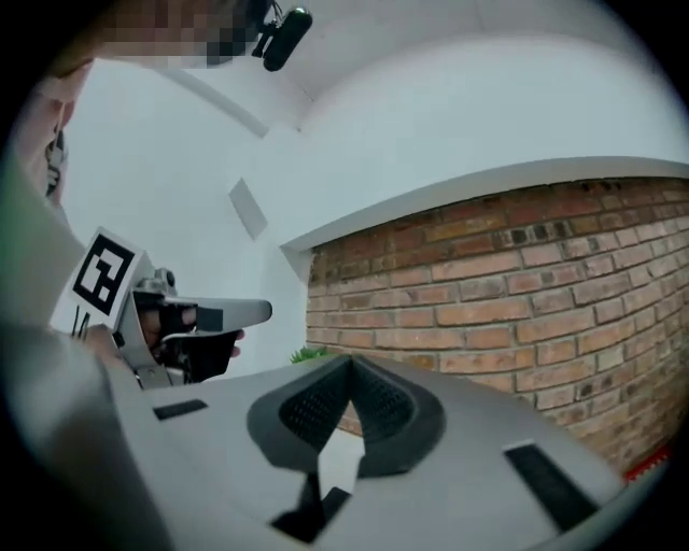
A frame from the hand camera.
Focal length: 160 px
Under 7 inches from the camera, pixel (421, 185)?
No.

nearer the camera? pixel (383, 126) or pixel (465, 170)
Pixel (465, 170).

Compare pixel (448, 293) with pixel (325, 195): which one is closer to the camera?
Pixel (448, 293).

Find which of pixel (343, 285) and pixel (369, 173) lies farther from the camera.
Pixel (343, 285).

